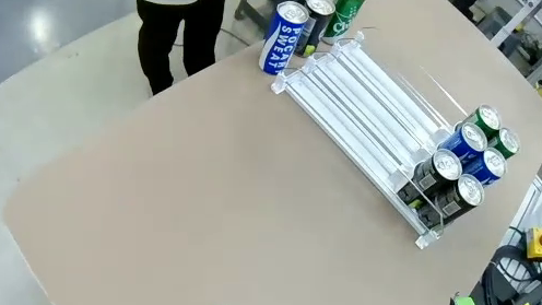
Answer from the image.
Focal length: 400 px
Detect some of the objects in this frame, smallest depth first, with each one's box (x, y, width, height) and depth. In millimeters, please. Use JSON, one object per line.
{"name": "black soda can", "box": [419, 174, 65, 54], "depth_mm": 556}
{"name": "black soda can", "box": [398, 149, 64, 60], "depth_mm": 558}
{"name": "blue soda can", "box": [463, 148, 44, 38], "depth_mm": 576}
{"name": "blue soda can", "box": [439, 121, 48, 43], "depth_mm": 579}
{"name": "blue soda can", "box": [259, 1, 50, 74], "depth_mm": 585}
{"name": "green soda can", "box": [488, 128, 32, 31], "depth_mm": 610}
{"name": "green soda can", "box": [463, 105, 37, 34], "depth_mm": 617}
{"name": "gray plastic stool", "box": [478, 7, 44, 50], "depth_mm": 2181}

